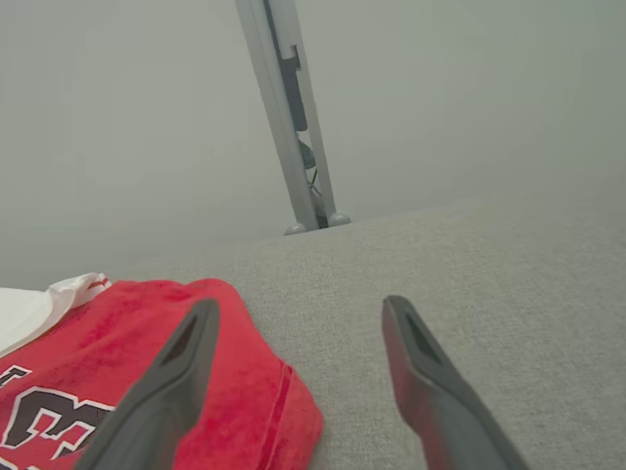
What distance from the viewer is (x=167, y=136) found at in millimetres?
609

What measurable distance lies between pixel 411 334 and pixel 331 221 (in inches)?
23.43

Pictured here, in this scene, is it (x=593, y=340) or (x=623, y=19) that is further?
(x=623, y=19)

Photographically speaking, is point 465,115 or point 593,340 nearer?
point 593,340

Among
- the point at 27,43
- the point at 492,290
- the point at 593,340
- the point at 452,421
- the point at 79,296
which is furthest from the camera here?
the point at 27,43

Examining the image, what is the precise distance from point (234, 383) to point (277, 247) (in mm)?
188

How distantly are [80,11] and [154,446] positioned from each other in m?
0.638

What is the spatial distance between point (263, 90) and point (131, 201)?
0.274m

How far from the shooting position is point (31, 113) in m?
0.584

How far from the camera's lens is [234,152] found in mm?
626

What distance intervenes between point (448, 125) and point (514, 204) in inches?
11.69

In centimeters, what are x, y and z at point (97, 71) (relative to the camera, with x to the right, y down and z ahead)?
(-29.9, -22.7, 56.7)

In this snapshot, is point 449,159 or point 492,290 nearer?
point 492,290

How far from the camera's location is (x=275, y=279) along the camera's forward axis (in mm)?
315

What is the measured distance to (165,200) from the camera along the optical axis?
652 millimetres

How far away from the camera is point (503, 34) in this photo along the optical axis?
56.3cm

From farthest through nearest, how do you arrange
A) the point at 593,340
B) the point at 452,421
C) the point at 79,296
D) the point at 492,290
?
the point at 79,296
the point at 492,290
the point at 593,340
the point at 452,421

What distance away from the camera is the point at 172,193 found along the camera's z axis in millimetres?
648

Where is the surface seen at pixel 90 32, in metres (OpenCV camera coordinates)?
(-0.296, -0.269, 0.546)

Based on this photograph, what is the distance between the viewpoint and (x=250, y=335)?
0.231 meters

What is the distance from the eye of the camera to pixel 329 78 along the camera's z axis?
0.590 meters

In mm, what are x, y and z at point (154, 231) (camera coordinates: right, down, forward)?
(-268, -5, 674)

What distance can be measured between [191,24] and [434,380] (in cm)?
59.2
